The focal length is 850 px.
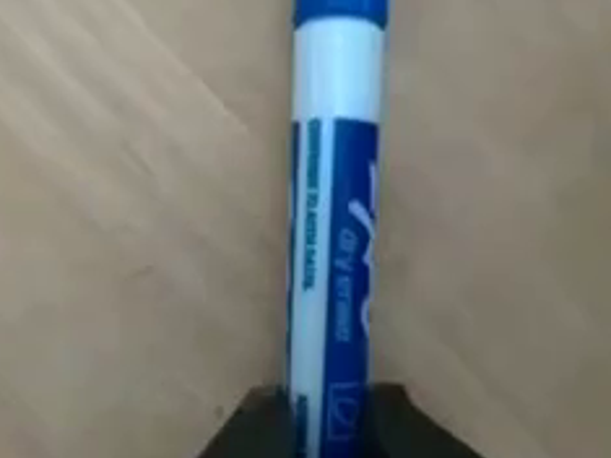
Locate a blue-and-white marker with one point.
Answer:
[341,63]

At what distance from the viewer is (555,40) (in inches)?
3.63

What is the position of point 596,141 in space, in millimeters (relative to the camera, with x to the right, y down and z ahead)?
(30, -9, 92)

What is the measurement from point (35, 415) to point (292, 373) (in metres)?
0.028

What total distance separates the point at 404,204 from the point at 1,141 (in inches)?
1.70

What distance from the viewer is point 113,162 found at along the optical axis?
0.289 ft

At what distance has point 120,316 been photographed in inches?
3.44

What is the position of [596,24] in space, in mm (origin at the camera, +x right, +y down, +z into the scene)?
(30, -21, 93)

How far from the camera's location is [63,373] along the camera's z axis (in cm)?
8.6

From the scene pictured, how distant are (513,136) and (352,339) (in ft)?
0.091

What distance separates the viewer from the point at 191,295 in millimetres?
88

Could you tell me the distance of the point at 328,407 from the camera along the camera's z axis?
0.282 ft

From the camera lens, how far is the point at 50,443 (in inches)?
3.38

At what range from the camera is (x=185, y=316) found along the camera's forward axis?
88mm
